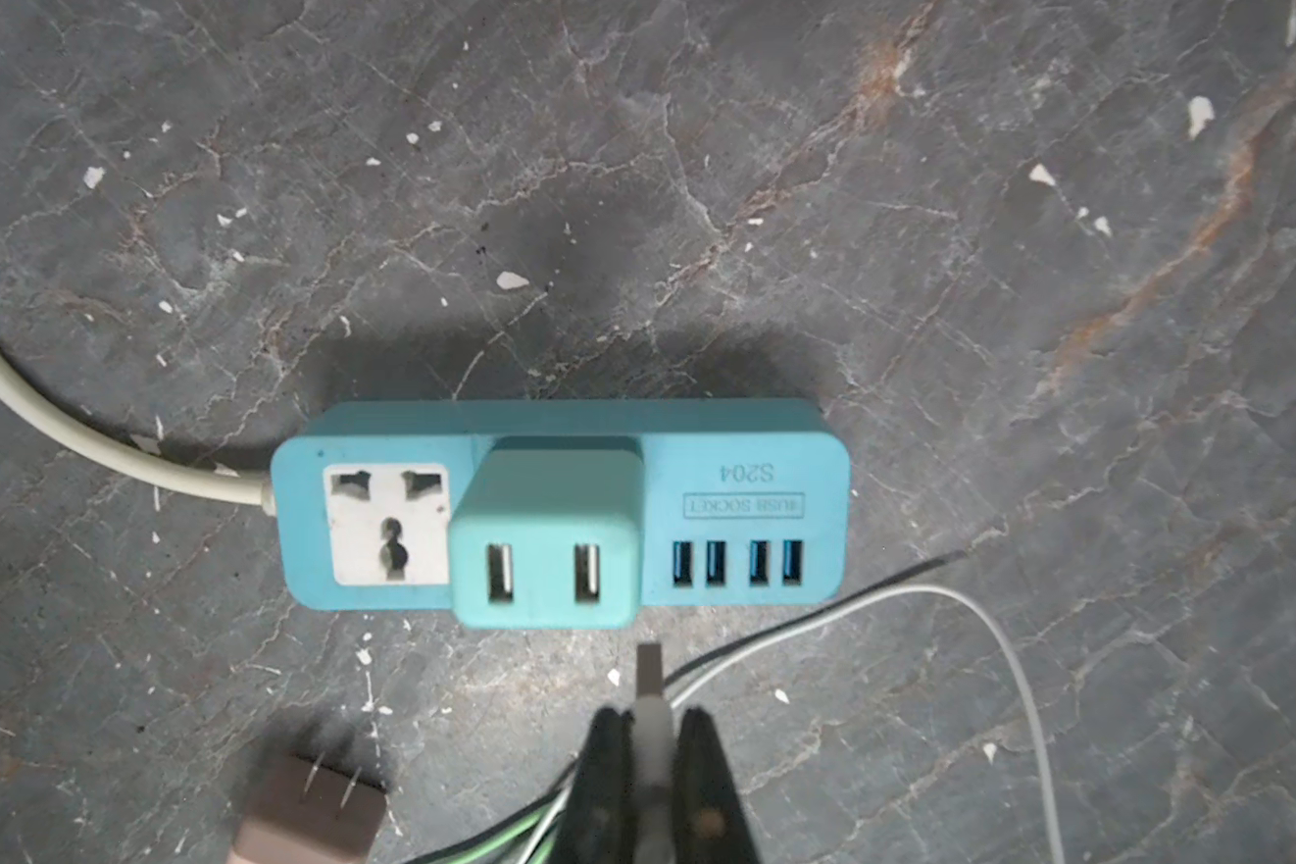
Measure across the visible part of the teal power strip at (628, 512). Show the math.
Real size: about 15.7 cm
Edge pixels: (278, 516), (847, 511)
Apparent size = sqrt((847 - 278)^2 + (516 - 511)^2) = 569 px
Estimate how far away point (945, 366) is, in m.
0.208
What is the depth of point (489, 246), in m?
0.197
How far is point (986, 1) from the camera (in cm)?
18.7
